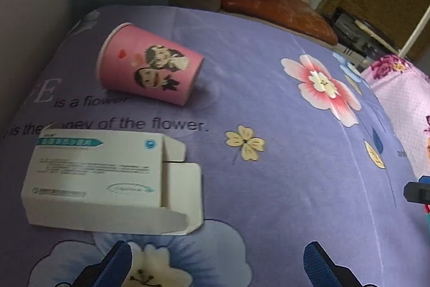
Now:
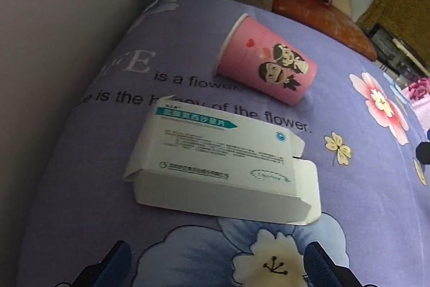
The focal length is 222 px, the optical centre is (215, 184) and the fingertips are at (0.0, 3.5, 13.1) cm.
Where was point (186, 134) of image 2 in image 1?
[55, 160]
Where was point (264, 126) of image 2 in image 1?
[132, 136]
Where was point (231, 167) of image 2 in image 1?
[89, 184]
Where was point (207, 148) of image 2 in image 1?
[70, 170]
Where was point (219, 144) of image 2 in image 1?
[81, 164]
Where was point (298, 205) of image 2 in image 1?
[166, 216]
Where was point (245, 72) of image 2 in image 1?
[125, 82]
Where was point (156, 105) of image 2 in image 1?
[39, 136]
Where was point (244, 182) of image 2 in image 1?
[100, 198]
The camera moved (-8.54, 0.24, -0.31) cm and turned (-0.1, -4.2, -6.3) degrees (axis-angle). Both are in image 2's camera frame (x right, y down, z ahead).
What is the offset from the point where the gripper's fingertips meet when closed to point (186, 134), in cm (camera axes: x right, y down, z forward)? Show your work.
In image 1: (55, 160)
Lens distortion: too large to triangulate
Depth by eye: about 14.2 cm
Right of the camera = (x - centre x) * depth / focal length = (186 - 215) * 14.2 / 222 = -1.9 cm
Down from the camera = (y - centre y) * depth / focal length = (134 - 184) * 14.2 / 222 = -3.2 cm
Offset = (right, down, depth) - fingertips = (-1.9, -3.2, 14.2) - (0.0, 3.5, 13.1) = (-1.9, -6.7, 1.1) cm
Would the fingertips close on that exact spot? no
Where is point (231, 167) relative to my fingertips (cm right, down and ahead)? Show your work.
In image 1: (89, 184)
Lens distortion: too large to triangulate
Depth by eye: about 14.2 cm
Right of the camera = (x - centre x) * depth / focal length = (231 - 215) * 14.2 / 222 = 1.0 cm
Down from the camera = (y - centre y) * depth / focal length = (167 - 184) * 14.2 / 222 = -1.1 cm
Offset = (right, down, depth) - fingertips = (1.0, -1.1, 14.2) - (0.0, 3.5, 13.1) = (1.0, -4.6, 1.1) cm
Would the fingertips close on that exact spot? no
